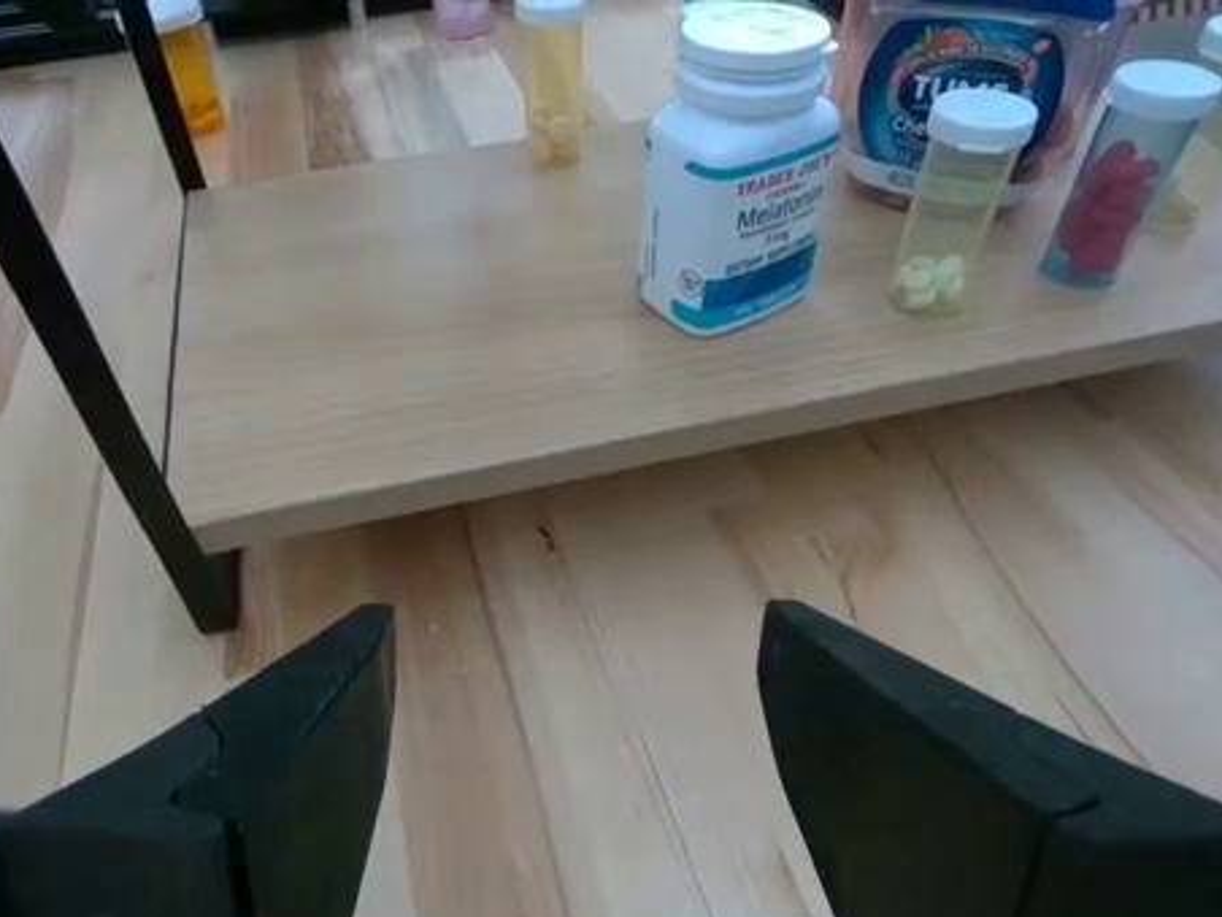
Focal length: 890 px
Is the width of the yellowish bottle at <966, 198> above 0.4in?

yes

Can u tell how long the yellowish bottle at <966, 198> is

I'd guess 2.5in.

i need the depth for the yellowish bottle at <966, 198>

That's 9.9in.

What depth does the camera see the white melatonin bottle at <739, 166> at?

I'd say 9.3in.

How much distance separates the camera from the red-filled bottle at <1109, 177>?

Approximately 10.3in.

